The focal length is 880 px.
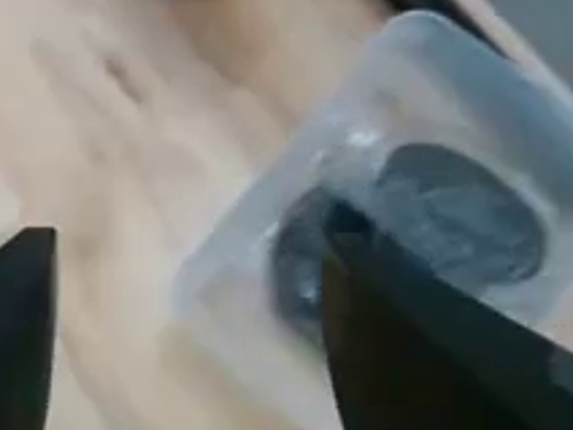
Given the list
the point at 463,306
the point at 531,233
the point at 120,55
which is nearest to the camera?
the point at 463,306

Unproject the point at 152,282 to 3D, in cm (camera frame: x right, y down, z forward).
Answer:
(-6.6, 3.3, 43.0)

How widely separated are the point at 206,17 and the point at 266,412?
20.9 cm

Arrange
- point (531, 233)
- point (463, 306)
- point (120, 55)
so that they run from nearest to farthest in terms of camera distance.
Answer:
point (463, 306) < point (531, 233) < point (120, 55)

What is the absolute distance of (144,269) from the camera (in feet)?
1.42

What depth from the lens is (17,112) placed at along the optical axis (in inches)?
17.57

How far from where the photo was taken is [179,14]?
477 millimetres

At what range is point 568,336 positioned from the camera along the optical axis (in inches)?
17.78

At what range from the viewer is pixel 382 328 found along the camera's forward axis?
0.294 ft

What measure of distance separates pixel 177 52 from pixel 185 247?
0.11 m

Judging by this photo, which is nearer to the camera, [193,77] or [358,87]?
[358,87]

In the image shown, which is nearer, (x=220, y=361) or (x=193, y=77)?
(x=220, y=361)

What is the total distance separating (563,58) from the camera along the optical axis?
1.54 meters

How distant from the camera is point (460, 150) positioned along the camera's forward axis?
1.413ft

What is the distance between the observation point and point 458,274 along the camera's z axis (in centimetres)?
39.1

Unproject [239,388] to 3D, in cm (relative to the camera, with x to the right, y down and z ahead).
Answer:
(-2.4, 7.9, 42.1)

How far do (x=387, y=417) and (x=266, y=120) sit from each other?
1.251 ft

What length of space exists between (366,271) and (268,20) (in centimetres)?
40.5

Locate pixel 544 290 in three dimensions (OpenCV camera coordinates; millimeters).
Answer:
(101, 29, 389)

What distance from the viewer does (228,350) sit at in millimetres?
419

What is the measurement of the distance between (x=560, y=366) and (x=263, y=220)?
1.061ft

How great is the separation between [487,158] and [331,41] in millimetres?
110

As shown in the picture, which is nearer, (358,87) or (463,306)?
(463,306)
